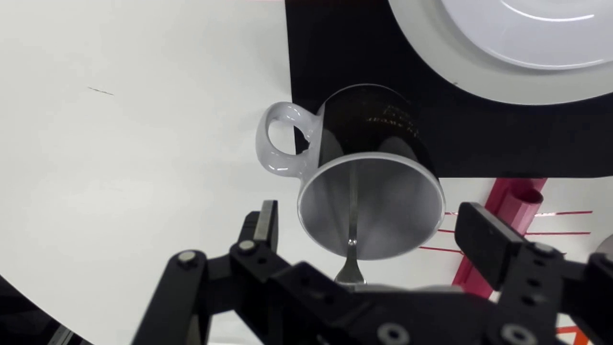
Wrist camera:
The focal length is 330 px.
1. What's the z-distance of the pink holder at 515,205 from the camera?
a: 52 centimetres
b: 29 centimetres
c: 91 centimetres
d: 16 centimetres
b: 29 centimetres
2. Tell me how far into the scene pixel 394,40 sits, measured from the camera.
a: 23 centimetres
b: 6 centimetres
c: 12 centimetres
a: 23 centimetres
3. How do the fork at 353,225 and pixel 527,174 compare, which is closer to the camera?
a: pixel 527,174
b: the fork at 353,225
b: the fork at 353,225
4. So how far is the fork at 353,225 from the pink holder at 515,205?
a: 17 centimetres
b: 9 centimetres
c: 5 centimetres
a: 17 centimetres
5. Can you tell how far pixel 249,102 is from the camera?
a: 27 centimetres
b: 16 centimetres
a: 27 centimetres
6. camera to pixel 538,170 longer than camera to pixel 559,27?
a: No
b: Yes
b: Yes
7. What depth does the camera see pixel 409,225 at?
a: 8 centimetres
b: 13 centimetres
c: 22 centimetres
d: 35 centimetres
c: 22 centimetres
